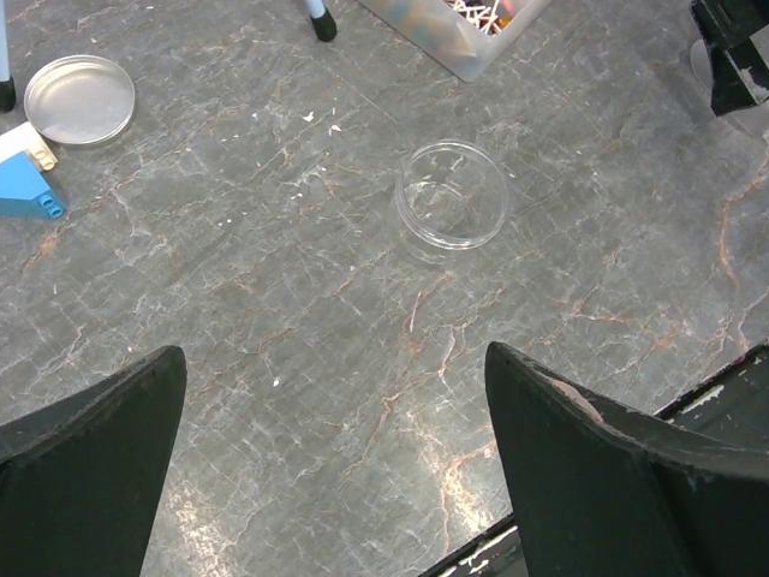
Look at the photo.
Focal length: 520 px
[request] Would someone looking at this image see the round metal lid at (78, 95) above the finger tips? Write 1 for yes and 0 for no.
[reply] 1.
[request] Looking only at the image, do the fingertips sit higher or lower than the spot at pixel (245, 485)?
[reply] Higher.
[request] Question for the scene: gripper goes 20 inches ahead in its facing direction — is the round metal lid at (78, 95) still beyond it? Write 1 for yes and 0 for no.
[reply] 0
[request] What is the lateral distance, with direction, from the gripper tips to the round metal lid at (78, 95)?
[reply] Left by 0.210 metres.
